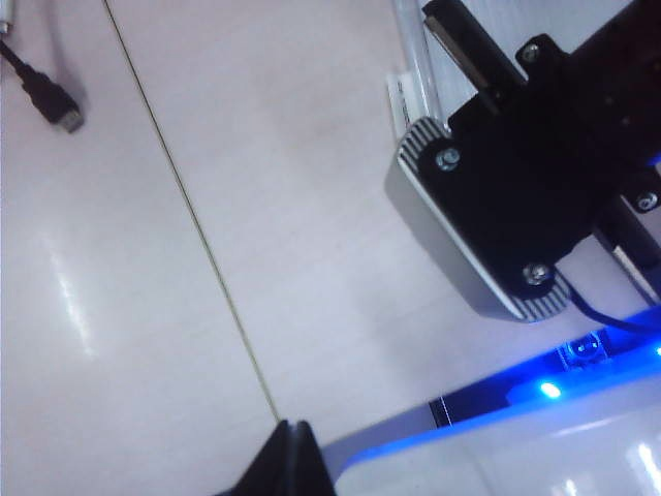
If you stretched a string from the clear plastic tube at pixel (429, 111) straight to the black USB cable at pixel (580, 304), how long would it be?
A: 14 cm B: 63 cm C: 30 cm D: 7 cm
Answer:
A
